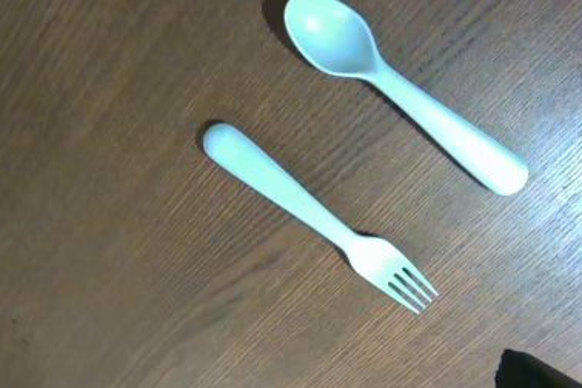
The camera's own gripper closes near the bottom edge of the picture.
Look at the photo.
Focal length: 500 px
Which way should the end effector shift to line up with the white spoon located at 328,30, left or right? right
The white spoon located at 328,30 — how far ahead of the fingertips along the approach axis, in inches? approx. 8in
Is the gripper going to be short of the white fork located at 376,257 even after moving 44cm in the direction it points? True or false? false
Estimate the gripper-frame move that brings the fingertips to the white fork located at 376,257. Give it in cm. right: 8cm, down: 8cm, forward: 18cm
